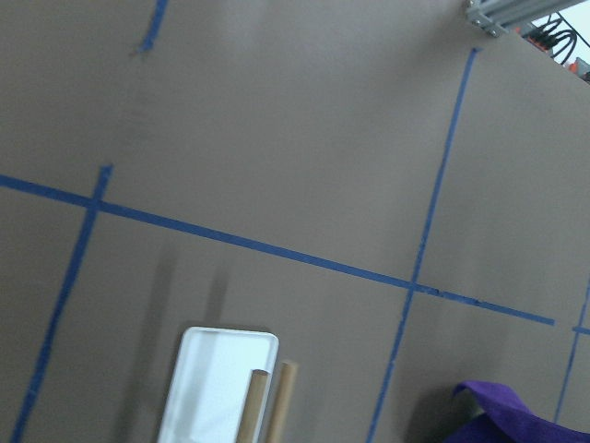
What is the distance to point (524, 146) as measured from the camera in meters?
0.69

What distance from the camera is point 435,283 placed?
664 millimetres

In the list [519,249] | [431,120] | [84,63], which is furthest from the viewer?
[519,249]

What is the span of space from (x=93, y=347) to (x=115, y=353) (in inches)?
0.91

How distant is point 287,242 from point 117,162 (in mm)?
206

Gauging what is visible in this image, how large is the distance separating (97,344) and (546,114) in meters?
0.73

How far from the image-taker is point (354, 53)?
0.49 m

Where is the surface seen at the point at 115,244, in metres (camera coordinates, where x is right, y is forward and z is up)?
(-0.169, 0.404, -0.019)

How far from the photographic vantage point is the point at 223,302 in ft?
1.58

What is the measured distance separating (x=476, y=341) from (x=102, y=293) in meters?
0.57

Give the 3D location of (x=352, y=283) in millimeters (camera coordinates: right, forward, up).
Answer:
(77, 576, -80)

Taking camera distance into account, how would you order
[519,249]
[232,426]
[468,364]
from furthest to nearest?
[519,249] → [468,364] → [232,426]

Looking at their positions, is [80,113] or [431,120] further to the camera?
[431,120]

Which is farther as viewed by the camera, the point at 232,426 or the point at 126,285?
the point at 232,426

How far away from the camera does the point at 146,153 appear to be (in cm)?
40.0

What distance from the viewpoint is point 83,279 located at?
0.40 meters

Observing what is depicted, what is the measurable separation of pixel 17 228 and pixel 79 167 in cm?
7.2

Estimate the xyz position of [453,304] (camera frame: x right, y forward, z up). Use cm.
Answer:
(24.5, 66.8, -12.5)

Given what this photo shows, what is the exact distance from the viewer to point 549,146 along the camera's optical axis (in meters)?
0.73

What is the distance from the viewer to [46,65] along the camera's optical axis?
34.4 centimetres

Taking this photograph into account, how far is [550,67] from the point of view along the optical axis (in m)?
0.68

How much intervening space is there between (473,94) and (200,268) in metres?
0.45

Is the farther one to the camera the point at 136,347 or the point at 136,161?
the point at 136,347
